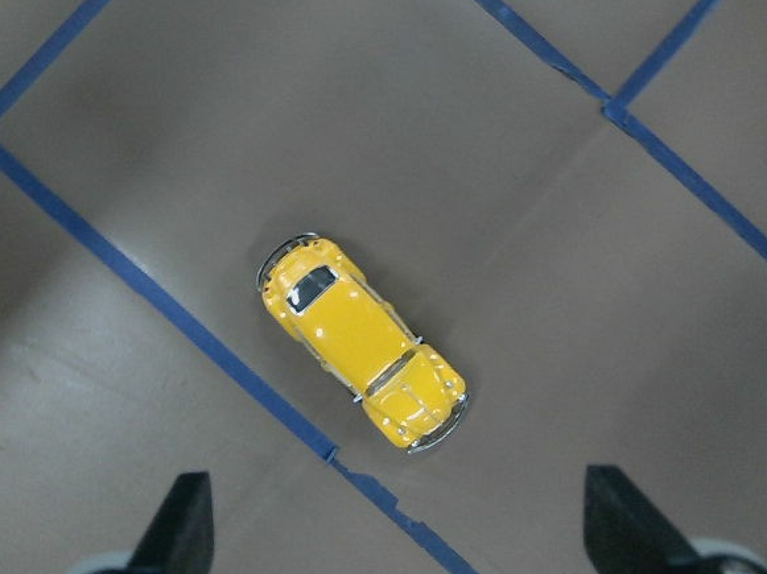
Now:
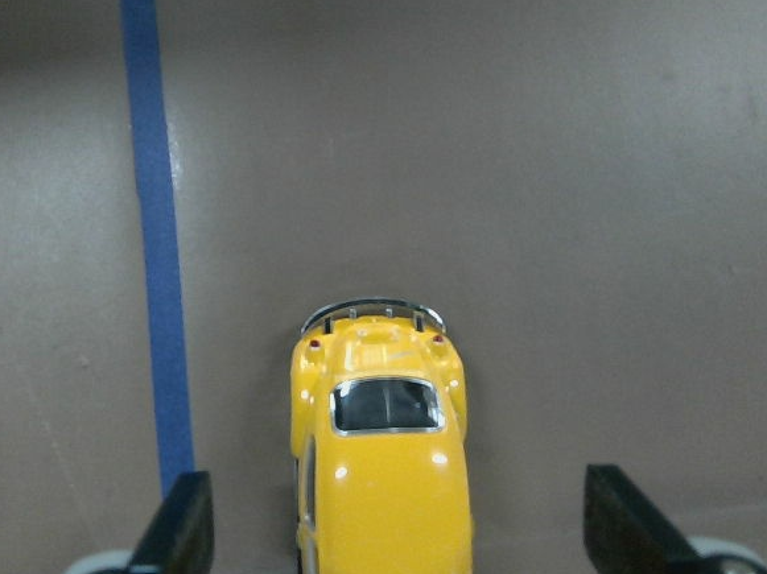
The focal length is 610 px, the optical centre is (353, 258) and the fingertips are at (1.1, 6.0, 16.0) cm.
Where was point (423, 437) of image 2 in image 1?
[338, 287]
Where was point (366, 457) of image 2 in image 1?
[323, 315]
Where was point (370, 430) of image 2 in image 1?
[313, 300]
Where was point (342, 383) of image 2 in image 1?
[289, 293]
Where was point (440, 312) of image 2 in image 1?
[311, 229]
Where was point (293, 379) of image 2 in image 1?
[272, 312]
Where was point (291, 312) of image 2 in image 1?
[248, 285]
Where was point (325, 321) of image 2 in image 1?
[264, 276]
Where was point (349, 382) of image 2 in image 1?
[292, 290]
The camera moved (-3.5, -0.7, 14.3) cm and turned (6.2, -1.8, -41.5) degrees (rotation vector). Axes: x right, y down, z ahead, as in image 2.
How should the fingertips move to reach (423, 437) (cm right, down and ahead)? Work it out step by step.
In image 1: (338, 287)
Lens distortion: small
Corrected for the turn = (338, 287) rotated by (-6.2, 1.8, 41.5) degrees = (317, 337)
Shift in x = 317 - 423 = -106 px
Pixels from centre = 317 - 353 = -36 px
Depth = (focal length × move right - pixels from centre × move ahead) / shift = (610 × (-3.5) - (-36) × 14.3) / (-106) = (-2135 - (-514.8)) / (-106) = -1620.2 / (-106) = 15.3 cm
Right of the camera = (x - centre x) × depth / focal length = (423 - 353) × 15.3 / 610 = 1.8 cm
Down from the camera = (y - centre y) × depth / focal length = (437 - 258) × 15.3 / 610 = 4.5 cm
Offset = (right, down, depth) - fingertips = (1.8, 4.5, 15.3) - (1.1, 6.0, 16.0) = (0.7, -1.5, -0.7) cm
Would the fingertips close on that exact spot? maybe
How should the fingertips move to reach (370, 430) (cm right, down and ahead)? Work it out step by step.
In image 1: (313, 300)
Lens distortion: small
Corrected for the turn = (313, 300) rotated by (-6.2, 1.8, 41.5) degrees = (289, 330)
Shift in y = 330 - 430 = -100 px
Pixels from centre = 330 - 258 = 72 px
Depth = (focal length × move down - pixels from centre × move ahead) / shift = (610 × (-0.7) - 72 × 14.3) / (-100) = (-427 - 1029.6) / (-100) = -1456.6 / (-100) = 14.6 cm
Right of the camera = (x - centre x) × depth / focal length = (370 - 353) × 14.6 / 610 = 0.4 cm
Down from the camera = (y - centre y) × depth / focal length = (430 - 258) × 14.6 / 610 = 4.1 cm
Offset = (right, down, depth) - fingertips = (0.4, 4.1, 14.6) - (1.1, 6.0, 16.0) = (-0.7, -1.9, -1.4) cm
Would the fingertips close on that exact spot? no
